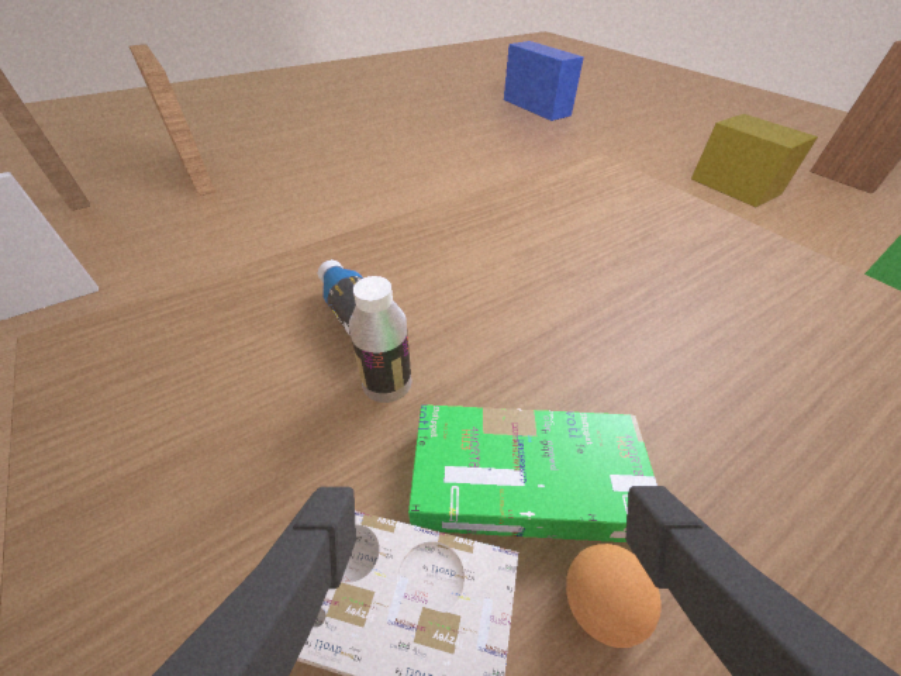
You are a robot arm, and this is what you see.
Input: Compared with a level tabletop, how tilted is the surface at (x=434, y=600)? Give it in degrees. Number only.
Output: 0
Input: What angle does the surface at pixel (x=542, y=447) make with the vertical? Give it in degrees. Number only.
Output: 90
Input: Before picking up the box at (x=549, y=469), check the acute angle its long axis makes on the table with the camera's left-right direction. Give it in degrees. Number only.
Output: 3
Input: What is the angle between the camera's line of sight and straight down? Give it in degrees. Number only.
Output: 44
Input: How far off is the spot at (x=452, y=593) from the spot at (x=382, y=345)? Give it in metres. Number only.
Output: 0.18
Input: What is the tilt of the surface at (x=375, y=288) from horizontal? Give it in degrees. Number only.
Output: 0
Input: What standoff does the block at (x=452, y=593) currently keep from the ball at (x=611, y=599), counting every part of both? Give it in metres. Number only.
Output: 0.03
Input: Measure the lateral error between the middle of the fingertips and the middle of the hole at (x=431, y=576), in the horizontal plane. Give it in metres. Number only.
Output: 0.04
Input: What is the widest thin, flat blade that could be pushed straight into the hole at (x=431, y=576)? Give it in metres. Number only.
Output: 0.04
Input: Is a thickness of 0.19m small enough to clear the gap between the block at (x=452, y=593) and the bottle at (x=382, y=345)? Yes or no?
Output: No.
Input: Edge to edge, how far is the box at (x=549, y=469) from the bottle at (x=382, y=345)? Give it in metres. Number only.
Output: 0.04
